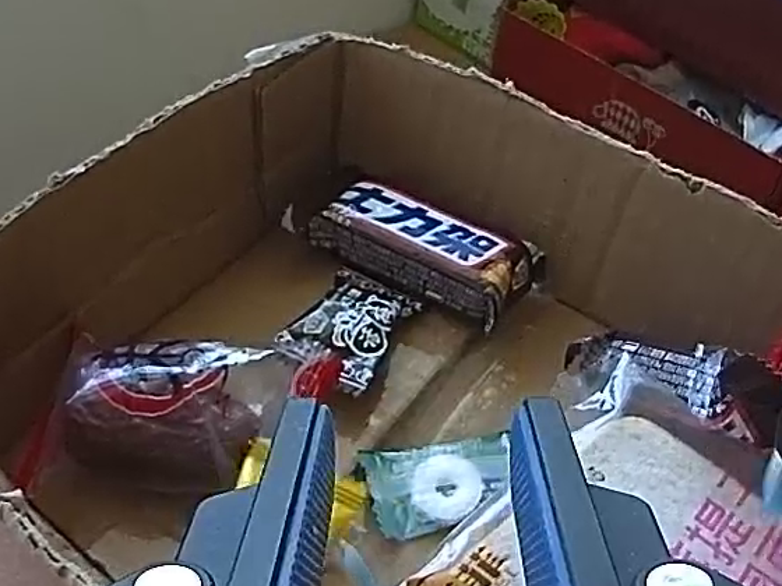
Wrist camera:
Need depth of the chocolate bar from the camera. 25 centimeters
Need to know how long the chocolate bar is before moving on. 6 centimeters
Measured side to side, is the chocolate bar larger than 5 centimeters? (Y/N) N
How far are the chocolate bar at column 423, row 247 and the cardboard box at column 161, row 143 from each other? 8 centimeters
